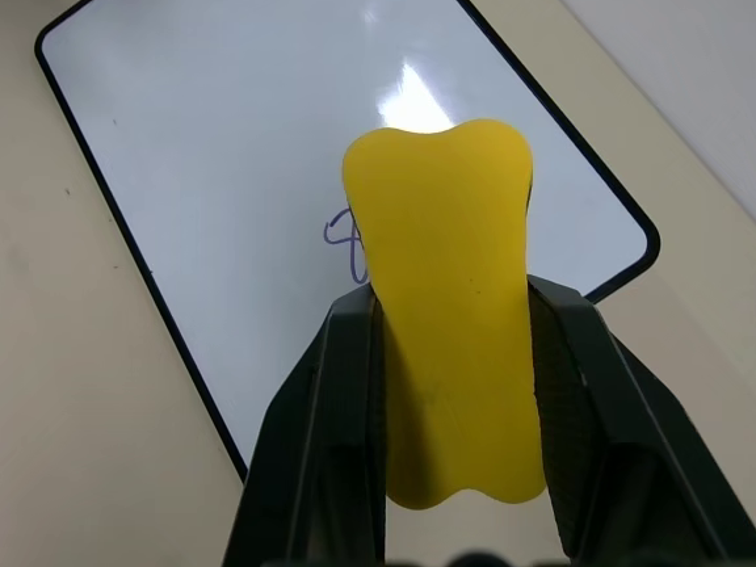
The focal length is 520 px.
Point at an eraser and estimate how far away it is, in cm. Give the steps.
Pixel: (446, 326)
Edges: (435, 133), (459, 490)
Size in pixels = sqrt((459 - 435)**2 + (490 - 133)**2) = 358 px
Actual size ~ 6.2 cm
Depth = focal length * actual size / size in pixels = 520 * 6.2 / 358 = 9.0 cm
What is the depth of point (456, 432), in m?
0.09
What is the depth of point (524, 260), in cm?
9.1
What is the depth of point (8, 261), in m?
0.26
